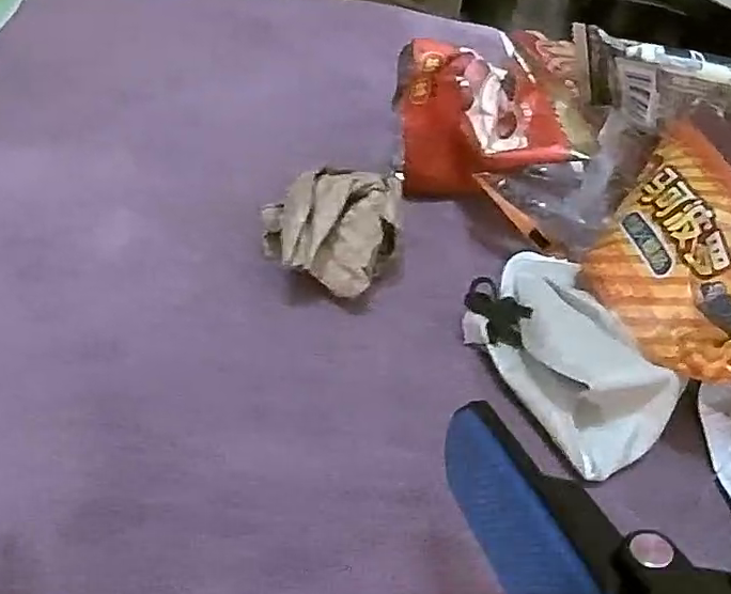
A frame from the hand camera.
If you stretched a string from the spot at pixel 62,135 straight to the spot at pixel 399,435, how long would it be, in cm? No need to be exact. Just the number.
20
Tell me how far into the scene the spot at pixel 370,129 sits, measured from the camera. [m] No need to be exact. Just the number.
0.32
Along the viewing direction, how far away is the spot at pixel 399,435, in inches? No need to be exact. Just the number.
8
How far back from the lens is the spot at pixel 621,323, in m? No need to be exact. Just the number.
0.20
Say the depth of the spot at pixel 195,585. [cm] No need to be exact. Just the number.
14
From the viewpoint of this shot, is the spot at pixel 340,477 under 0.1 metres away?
nope
